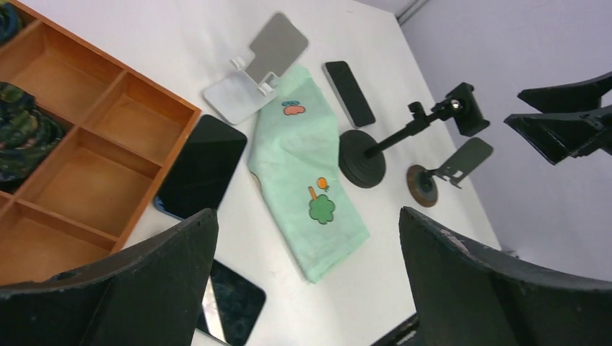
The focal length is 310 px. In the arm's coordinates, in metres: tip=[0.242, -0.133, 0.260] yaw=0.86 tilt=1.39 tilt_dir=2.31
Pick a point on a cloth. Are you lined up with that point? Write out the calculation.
Cloth: pixel (294, 154)
Where the gripper would land if lowered straight down: (182, 279)
Gap right in the image ≈ 0.121 m
Gap up in the image ≈ 0.182 m
Image right, in the arm's axes = (cos(yaw), sin(yaw)) = (cos(0.86), sin(0.86)) = (0.652, 0.758)
Image up, in the arm's axes = (-sin(yaw), cos(yaw)) = (-0.758, 0.652)
Move = gap right × image right + gap up × image up = 0.121 × (0.652, 0.758) + 0.182 × (-0.758, 0.652) = (-0.059, 0.210) m
Goal = tip + move = (0.242, -0.133) + (-0.059, 0.210) = (0.183, 0.077) m
Distance to move = √((-0.059)² + 0.210²) = 0.218 m
Lined up (within 0.02 m)? 0.218 ≥ 0.02, so no
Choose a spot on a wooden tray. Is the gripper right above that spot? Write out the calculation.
Wooden tray: pixel (92, 185)
Where the gripper would land if lowered straight down: (182, 279)
Gap right in the image ≈ -0.105 m
Gap up in the image ≈ 0.085 m
Image right, in the arm's axes = (cos(yaw), sin(yaw)) = (cos(0.86), sin(0.86)) = (0.652, 0.758)
Image up, in the arm's axes = (-sin(yaw), cos(yaw)) = (-0.758, 0.652)
Move = gap right × image right + gap up × image up = -0.105 × (0.652, 0.758) + 0.085 × (-0.758, 0.652) = (-0.133, -0.024) m
Goal = tip + move = (0.242, -0.133) + (-0.133, -0.024) = (0.109, -0.157) m
Distance to move = √((-0.133)² + (-0.024)²) = 0.135 m
Lined up (within 0.02 m)? 0.135 ≥ 0.02, so no
